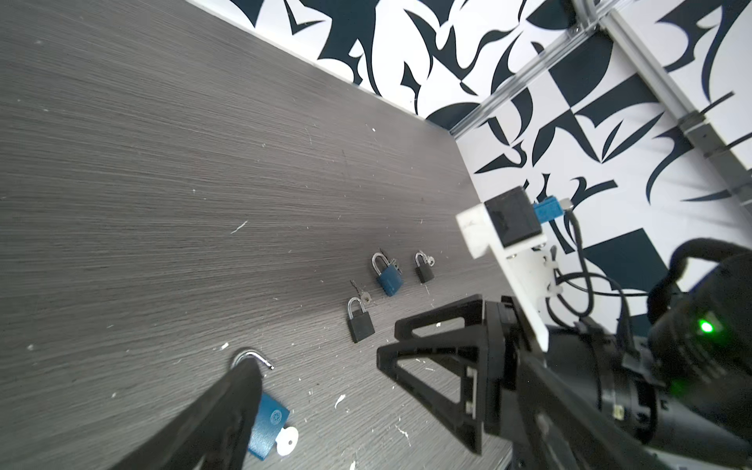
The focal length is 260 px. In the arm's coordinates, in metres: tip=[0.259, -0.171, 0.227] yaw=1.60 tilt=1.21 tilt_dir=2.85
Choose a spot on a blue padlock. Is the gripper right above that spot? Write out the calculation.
Blue padlock: at (390, 278)
Spot straight below the gripper: (224, 409)
Error right in the picture ≈ 0.178 m
Error up in the picture ≈ 0.161 m
Picture right, in the arm's axes = (cos(yaw), sin(yaw)) = (cos(1.60), sin(1.60)) = (-0.029, 1.000)
Picture up, in the arm's axes = (-sin(yaw), cos(yaw)) = (-1.000, -0.029)
Move = error right · picture right + error up · picture up = 0.178 · (-0.029, 1.000) + 0.161 · (-1.000, -0.029) = (-0.166, 0.173) m
Goal = tip + move = (0.259, -0.171) + (-0.166, 0.173) = (0.093, 0.002) m
Distance to move = √((-0.166)² + 0.173²) = 0.240 m
Lined up (within 0.02 m)? 0.240 ≥ 0.02, so no
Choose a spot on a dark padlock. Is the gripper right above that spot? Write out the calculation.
Dark padlock: at (424, 271)
Spot straight below the gripper: (224, 409)
Error right in the picture ≈ 0.262 m
Error up in the picture ≈ 0.199 m
Picture right, in the arm's axes = (cos(yaw), sin(yaw)) = (cos(1.60), sin(1.60)) = (-0.029, 1.000)
Picture up, in the arm's axes = (-sin(yaw), cos(yaw)) = (-1.000, -0.029)
Move = error right · picture right + error up · picture up = 0.262 · (-0.029, 1.000) + 0.199 · (-1.000, -0.029) = (-0.207, 0.256) m
Goal = tip + move = (0.259, -0.171) + (-0.207, 0.256) = (0.052, 0.085) m
Distance to move = √((-0.207)² + 0.256²) = 0.329 m
Lined up (within 0.02 m)? 0.329 ≥ 0.02, so no
